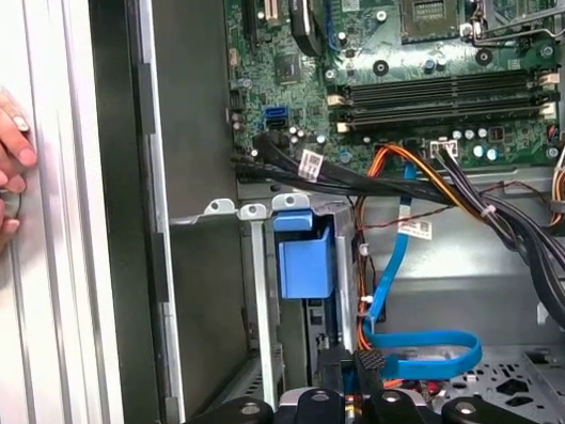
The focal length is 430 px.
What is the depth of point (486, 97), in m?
0.307
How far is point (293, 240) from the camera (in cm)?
19.4
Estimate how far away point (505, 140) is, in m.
0.309
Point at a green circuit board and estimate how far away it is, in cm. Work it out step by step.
Pixel: (409, 41)
Edge pixels: (229, 57), (558, 57)
Span in the image = 558 − 229 = 329 px
Actual span ≈ 24.6 cm
Distance = focal length × actual span ÷ span in the image = 430 × 24.6 ÷ 329 = 32.2 cm
